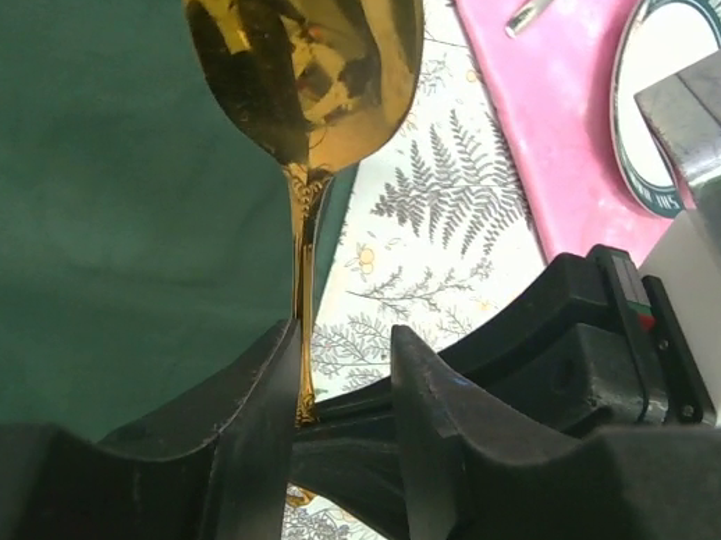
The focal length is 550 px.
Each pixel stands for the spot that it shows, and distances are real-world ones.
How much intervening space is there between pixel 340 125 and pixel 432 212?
26.2cm

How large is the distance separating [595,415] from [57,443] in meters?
0.112

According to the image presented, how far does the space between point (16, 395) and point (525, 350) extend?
0.779 ft

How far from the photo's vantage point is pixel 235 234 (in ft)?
0.976

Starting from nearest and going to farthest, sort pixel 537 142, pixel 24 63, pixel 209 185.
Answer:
1. pixel 24 63
2. pixel 209 185
3. pixel 537 142

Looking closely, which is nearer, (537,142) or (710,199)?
(710,199)

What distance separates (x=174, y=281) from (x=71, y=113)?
3.70 inches

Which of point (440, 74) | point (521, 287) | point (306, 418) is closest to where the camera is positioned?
point (306, 418)

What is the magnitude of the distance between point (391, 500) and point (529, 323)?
7.7 centimetres

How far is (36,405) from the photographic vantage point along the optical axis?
0.260 metres

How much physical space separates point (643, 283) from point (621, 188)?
338 mm

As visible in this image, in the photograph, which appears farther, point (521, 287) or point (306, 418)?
point (521, 287)

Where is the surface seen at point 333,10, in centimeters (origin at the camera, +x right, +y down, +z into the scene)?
(-0.5, -4.4, 9.2)

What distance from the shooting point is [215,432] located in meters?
0.076

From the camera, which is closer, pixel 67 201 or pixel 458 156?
pixel 67 201

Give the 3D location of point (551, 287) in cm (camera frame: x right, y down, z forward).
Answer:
(5.2, 0.5, 14.8)

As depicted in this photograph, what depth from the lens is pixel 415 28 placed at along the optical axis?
0.312ft

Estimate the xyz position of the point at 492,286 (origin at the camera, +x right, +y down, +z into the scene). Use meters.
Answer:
(0.097, 0.012, 0.405)

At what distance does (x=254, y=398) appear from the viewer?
0.091 metres

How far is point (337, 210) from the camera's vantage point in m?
0.327

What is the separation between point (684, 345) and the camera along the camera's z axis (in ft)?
0.431

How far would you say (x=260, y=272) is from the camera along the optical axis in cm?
30.9

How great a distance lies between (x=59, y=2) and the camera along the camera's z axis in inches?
9.37
